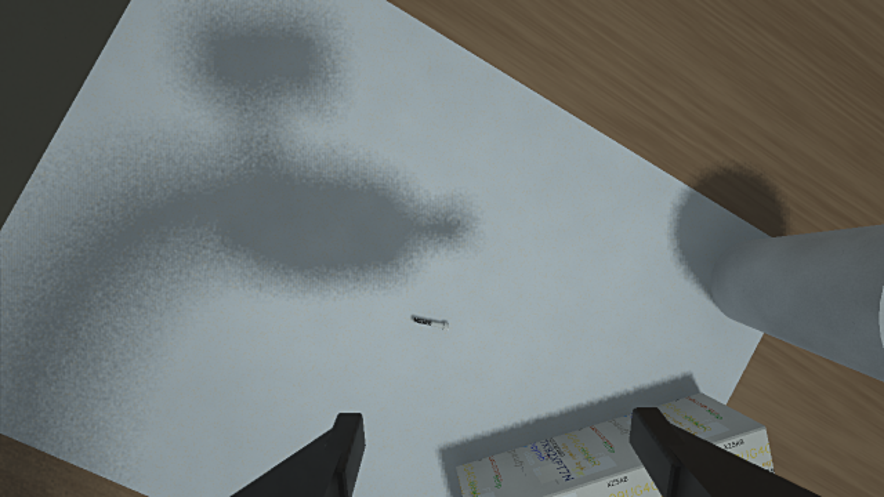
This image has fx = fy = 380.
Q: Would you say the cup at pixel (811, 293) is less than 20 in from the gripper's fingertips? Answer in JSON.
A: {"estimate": true}
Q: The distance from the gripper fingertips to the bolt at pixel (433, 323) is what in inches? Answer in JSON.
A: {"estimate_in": 4.8}
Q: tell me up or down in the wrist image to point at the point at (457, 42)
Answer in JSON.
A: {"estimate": "up"}
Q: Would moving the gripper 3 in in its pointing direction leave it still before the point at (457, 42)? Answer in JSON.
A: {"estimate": true}
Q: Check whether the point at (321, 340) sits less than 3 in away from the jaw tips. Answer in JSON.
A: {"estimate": false}
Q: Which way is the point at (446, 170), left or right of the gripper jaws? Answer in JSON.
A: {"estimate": "left"}
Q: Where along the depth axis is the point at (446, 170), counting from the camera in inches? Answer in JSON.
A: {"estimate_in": 8.5}
